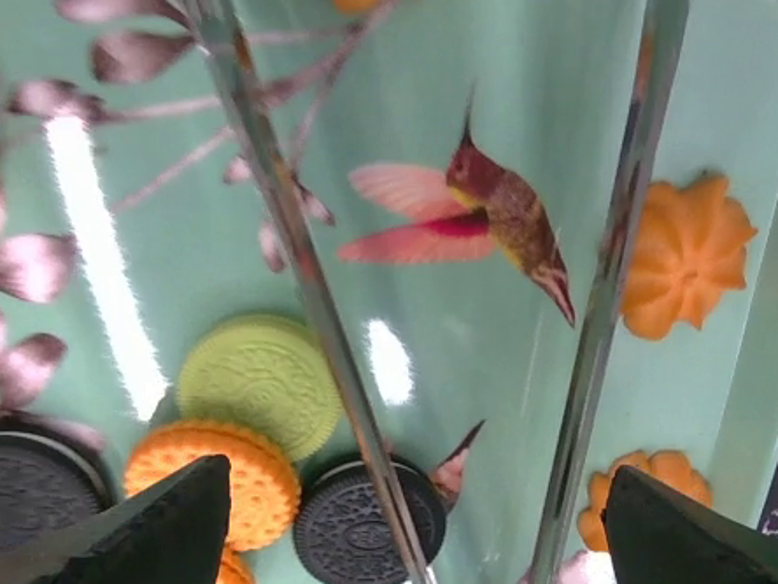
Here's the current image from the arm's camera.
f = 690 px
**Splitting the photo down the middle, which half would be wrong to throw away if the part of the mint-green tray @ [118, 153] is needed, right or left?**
left

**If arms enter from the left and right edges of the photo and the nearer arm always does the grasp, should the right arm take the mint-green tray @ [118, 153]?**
no

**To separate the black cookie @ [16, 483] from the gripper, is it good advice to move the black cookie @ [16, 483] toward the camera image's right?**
no

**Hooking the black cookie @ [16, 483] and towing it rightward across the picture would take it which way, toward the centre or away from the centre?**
toward the centre

